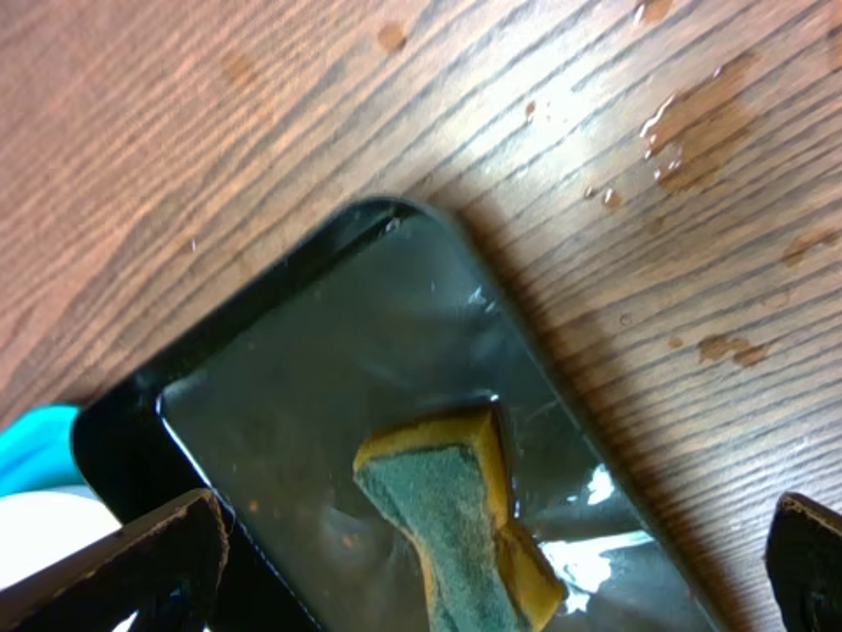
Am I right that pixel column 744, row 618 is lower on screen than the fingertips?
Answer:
yes
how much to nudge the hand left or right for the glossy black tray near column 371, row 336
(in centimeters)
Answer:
left 5 cm
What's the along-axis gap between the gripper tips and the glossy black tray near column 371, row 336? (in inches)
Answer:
around 5 in
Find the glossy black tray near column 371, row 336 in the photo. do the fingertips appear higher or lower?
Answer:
lower
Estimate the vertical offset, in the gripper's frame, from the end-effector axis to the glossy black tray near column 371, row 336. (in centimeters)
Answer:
down 3 cm
